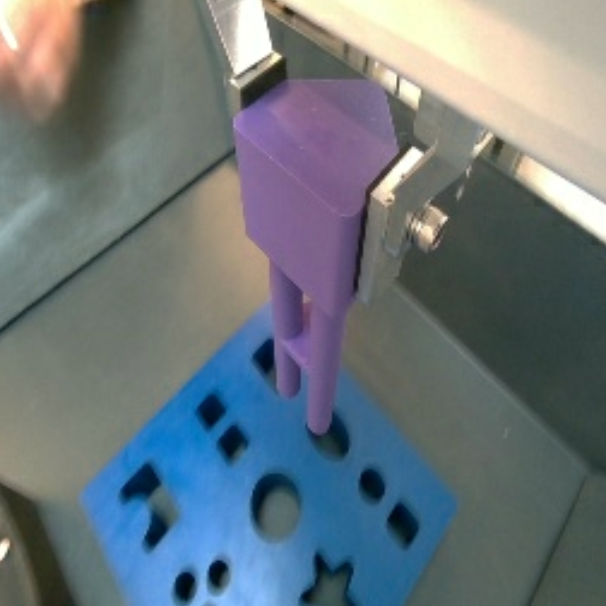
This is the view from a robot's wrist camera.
Find the distance between the surface at [299, 159] and the camera. Use centimetres. 12.1 centimeters or so.
Need the farther of the surface at [575, 446] and the surface at [102, 501] from the camera. The surface at [575, 446] is farther.
Does the surface at [508, 15] fall at a range of less than 3 centimeters from the camera? Return a boolean. False
what depth is the surface at [198, 554] at
Use centimetres. The depth is 29.3 centimeters.
Looking at this photo, is the surface at [568, 556] or the surface at [183, 150] farther from where the picture was taken? The surface at [183, 150], by depth.
Measure the surface at [508, 15] to the surface at [183, 150], straight line. Use centimetres. Just about 53.9 centimeters.
